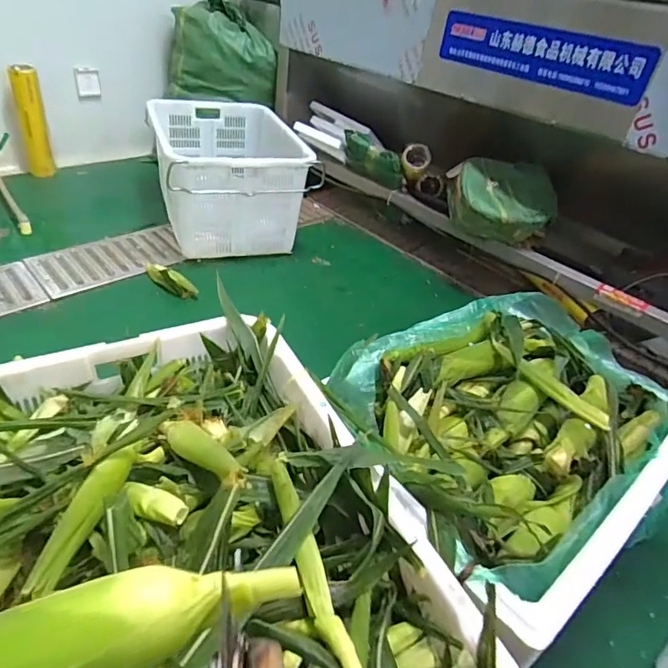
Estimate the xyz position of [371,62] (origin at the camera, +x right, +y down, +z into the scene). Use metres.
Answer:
(0.133, -0.968, 1.714)

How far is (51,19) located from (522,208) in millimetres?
1891

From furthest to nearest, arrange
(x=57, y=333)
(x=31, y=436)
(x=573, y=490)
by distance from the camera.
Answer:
(x=57, y=333) → (x=573, y=490) → (x=31, y=436)

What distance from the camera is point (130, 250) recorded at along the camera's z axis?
63.84 inches

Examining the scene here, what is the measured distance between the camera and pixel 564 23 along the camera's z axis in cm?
129.3

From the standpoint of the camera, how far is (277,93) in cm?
209.5

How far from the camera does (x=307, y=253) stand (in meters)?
1.790

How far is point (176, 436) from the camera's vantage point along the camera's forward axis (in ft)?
2.075

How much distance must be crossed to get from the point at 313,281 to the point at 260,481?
107.3 centimetres

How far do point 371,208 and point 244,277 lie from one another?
679 millimetres

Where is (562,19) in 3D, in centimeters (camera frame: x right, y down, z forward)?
(60.5, -83.6, 129.1)

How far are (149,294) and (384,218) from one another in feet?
3.309

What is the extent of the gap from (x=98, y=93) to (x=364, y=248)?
53.08 inches

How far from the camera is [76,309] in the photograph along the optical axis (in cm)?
139.4

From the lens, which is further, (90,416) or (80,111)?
(80,111)

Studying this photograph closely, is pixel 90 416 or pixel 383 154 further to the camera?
pixel 383 154

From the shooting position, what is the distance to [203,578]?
13.12 inches

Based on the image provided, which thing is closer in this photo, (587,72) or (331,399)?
(331,399)

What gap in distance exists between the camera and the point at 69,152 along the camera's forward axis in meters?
2.038

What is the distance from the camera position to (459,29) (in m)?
1.417

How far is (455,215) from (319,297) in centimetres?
51.8

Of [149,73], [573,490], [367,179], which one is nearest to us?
[573,490]

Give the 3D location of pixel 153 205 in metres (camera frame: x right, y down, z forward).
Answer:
(-0.692, -0.496, 1.846)
